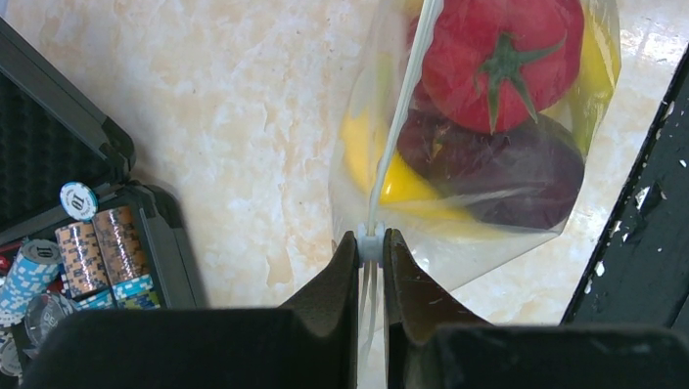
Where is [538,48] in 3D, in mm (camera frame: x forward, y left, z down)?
(174, -84, -63)

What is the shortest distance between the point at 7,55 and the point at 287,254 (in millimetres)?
273

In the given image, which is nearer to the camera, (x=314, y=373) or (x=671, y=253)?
(x=314, y=373)

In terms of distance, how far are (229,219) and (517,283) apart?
27.7 cm

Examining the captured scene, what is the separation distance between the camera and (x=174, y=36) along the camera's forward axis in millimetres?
447

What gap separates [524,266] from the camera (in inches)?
12.99

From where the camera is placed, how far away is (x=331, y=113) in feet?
1.260

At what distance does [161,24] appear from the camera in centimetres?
45.2

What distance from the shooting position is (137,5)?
463 mm

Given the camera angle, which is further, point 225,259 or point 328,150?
point 225,259

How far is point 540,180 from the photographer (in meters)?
0.219

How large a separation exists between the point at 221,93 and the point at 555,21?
0.336 meters

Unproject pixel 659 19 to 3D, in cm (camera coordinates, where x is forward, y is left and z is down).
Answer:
(28.4, -22.8, -12.7)

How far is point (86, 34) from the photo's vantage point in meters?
0.493

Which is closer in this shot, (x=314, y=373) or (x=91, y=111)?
(x=314, y=373)

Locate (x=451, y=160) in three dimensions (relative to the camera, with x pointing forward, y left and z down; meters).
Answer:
(0.214, -0.055, -0.017)

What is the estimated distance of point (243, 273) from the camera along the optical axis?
431mm

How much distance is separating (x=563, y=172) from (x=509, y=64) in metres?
0.076

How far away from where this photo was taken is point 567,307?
320 mm

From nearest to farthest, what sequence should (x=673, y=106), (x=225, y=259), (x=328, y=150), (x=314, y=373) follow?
(x=314, y=373) → (x=673, y=106) → (x=328, y=150) → (x=225, y=259)

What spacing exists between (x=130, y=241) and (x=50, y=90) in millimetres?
145

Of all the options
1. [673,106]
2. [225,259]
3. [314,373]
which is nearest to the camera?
[314,373]

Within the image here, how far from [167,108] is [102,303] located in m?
0.203
